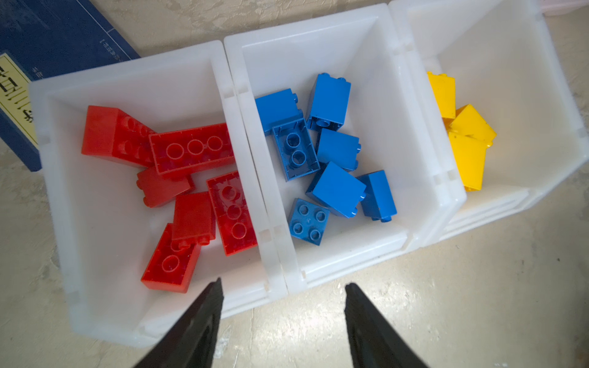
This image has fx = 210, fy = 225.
Does a tool sliding straight from the blue brick seen at <379, 208> to the yellow lego seen at <469, 124> move toward the image's right edge?
=> yes
Sliding the camera sideways to centre the blue book, which way should it move, right or left?
=> left
To get the blue brick seen at <379, 208> sliding toward the yellow lego seen at <469, 124>, which side of it do I hit, right or left, camera view?
=> left
Which side should I shove the blue book from, right or left, so it slides out of the frame across the closer side edge?
=> right
Trimming the image from the top edge downward, which of the blue book or the blue brick seen at <379, 208> stays visible longer?
=> the blue brick
For a loop over y counting up from 0 in top-left-origin pixel coordinates, which is reached first, the blue book or the yellow lego seen at <469, 124>?
=> the blue book
